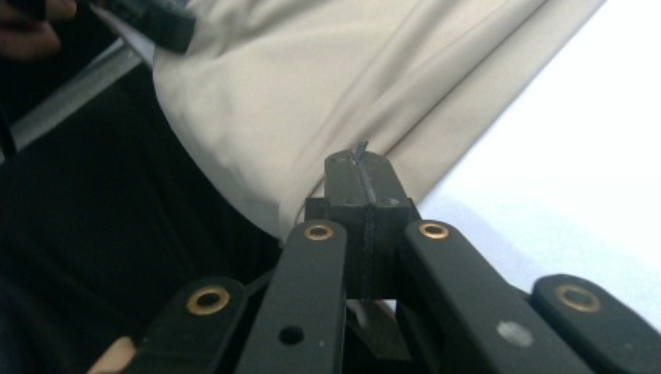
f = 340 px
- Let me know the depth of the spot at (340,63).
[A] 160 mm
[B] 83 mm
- [A] 160 mm
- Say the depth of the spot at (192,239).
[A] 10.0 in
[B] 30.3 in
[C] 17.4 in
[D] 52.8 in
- [A] 10.0 in
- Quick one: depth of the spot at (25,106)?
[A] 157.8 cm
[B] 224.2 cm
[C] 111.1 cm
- [C] 111.1 cm
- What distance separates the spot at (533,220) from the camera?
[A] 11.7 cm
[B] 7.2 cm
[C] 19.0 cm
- [A] 11.7 cm
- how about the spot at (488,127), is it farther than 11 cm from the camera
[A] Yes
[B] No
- [A] Yes
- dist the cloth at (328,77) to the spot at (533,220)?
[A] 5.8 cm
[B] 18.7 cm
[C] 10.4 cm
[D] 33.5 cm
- [C] 10.4 cm
